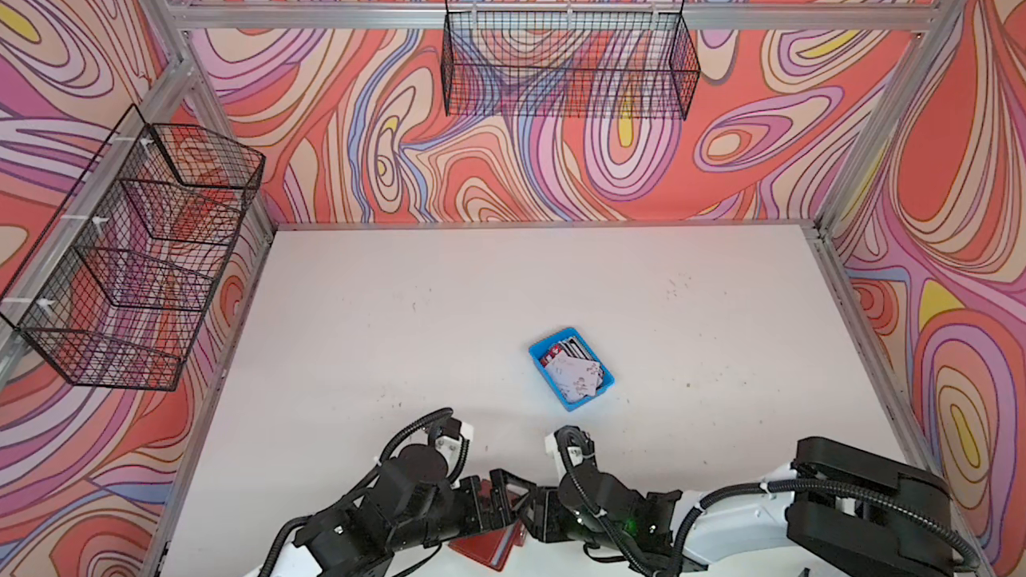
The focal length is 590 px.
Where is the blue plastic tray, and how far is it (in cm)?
(537, 352), 100.8 cm
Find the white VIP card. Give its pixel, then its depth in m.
(579, 378), 0.955 m
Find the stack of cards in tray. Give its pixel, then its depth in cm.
(569, 352), 99.3 cm
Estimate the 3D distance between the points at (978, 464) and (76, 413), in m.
1.25
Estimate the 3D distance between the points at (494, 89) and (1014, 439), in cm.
95.1
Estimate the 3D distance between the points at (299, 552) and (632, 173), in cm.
90.8
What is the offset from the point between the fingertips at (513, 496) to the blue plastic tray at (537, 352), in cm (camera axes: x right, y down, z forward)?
3.8, -16.7, 22.5
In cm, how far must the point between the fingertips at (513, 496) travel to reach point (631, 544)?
18.4
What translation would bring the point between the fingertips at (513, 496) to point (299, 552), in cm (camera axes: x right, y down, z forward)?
-20.2, -2.6, -21.9
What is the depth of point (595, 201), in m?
1.25
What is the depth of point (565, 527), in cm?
74.8
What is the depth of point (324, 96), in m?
1.05
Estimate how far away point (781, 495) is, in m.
0.51
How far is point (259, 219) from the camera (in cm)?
122.5
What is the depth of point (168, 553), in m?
0.83
